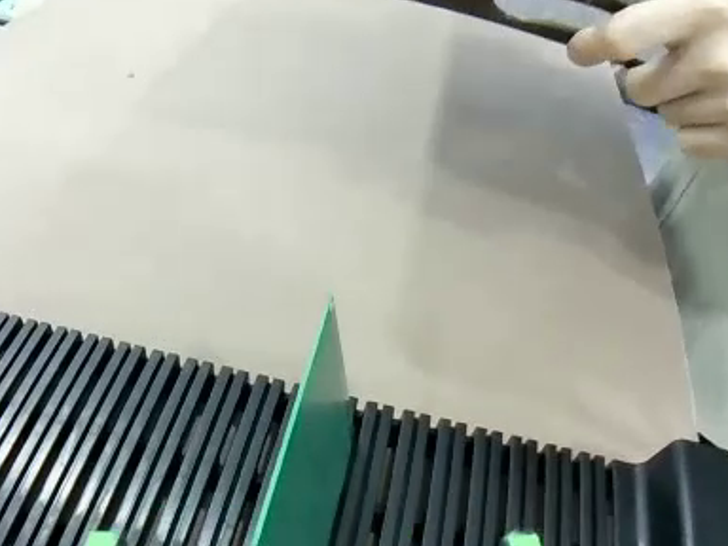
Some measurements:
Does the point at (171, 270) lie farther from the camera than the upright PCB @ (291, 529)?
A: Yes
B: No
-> A
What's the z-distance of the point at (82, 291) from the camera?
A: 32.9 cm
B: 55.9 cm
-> A
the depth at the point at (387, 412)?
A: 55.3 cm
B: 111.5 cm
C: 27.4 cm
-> C
